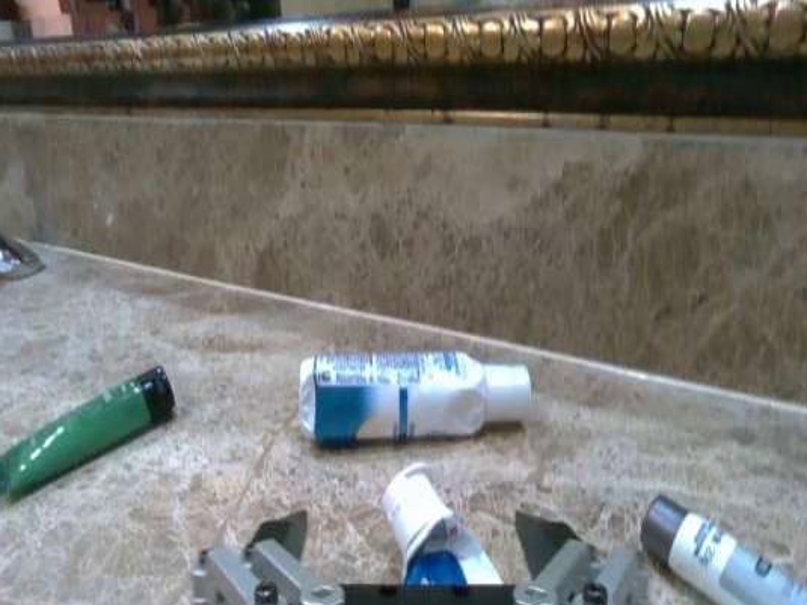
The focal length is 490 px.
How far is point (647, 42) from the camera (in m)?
0.28
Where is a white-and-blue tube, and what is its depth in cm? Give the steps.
Location: (414, 513)
Edge pixels: (401, 556), (460, 520)
Size in pixels = sqrt((460 - 401)^2 + (556 - 520)^2) = 69 px
Actual size ≈ 2.9 cm
Depth = focal length * actual size / size in pixels = 490 * 2.9 / 69 = 20.6 cm
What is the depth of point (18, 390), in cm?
37.0
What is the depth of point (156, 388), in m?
0.32
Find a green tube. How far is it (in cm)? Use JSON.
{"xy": [82, 433], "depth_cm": 29.7}
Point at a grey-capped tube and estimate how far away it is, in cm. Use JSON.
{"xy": [760, 595], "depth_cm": 19.3}
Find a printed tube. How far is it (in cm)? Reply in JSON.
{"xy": [405, 394], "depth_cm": 28.7}
